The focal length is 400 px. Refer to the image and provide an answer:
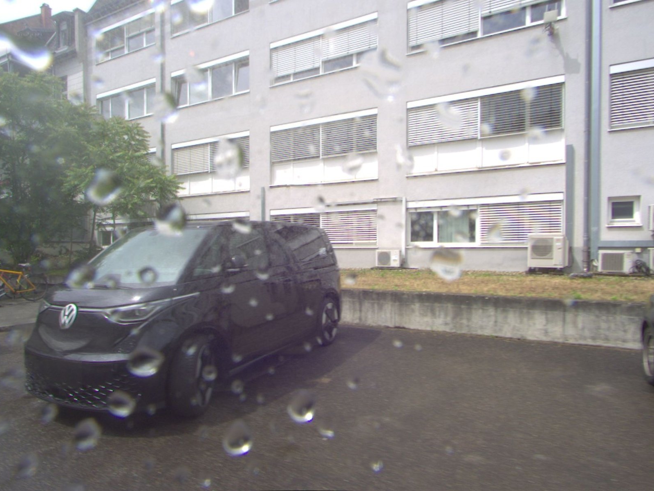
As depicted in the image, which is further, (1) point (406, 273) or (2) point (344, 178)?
(2) point (344, 178)

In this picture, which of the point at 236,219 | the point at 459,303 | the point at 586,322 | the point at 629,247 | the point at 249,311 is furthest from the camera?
the point at 236,219

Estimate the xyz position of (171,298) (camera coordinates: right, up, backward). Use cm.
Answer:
(-136, -44, -342)

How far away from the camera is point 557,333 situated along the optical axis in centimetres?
656

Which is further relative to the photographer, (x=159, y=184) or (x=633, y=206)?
(x=159, y=184)

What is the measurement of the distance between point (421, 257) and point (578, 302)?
655 cm

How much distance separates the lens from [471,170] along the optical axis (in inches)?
490

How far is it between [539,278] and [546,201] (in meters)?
2.40

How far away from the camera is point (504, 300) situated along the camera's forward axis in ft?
22.6

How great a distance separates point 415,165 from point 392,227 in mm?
2037

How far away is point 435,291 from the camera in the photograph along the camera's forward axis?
7682mm

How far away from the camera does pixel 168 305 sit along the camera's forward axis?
3.61 metres

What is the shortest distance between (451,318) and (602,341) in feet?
7.17

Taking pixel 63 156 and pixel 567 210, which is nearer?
pixel 567 210

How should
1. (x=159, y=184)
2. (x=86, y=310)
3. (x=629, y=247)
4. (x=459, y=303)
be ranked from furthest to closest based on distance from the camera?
(x=159, y=184)
(x=629, y=247)
(x=459, y=303)
(x=86, y=310)

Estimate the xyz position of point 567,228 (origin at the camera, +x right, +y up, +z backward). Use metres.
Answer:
(6.44, 0.42, -11.22)

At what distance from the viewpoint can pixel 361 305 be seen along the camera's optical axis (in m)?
7.95

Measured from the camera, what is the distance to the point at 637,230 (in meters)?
10.7

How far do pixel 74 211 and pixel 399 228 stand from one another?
11439 millimetres

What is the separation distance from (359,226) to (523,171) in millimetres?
5126

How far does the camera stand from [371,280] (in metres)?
10.1

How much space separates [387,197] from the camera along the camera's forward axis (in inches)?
528

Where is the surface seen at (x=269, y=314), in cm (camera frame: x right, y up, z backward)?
(-71, -81, -480)
